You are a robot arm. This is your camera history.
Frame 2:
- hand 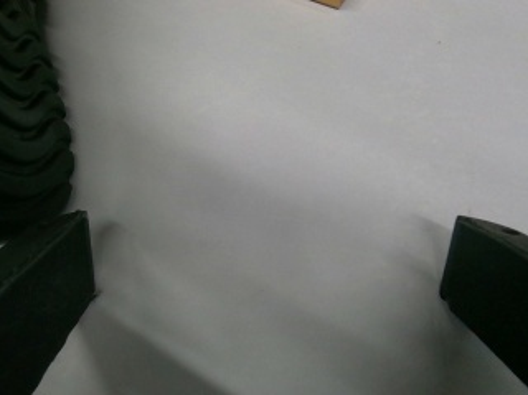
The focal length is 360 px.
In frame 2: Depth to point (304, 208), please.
roughly 119mm
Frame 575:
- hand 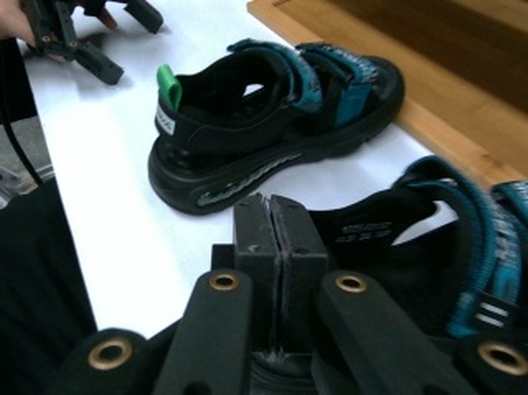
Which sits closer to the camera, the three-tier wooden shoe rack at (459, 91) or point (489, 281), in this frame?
point (489, 281)
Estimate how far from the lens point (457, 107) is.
roughly 282mm
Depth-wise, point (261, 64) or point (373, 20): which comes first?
point (261, 64)
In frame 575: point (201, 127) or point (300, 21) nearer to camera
point (201, 127)
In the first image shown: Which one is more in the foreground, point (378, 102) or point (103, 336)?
point (103, 336)
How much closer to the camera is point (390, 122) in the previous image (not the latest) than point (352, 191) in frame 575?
114mm
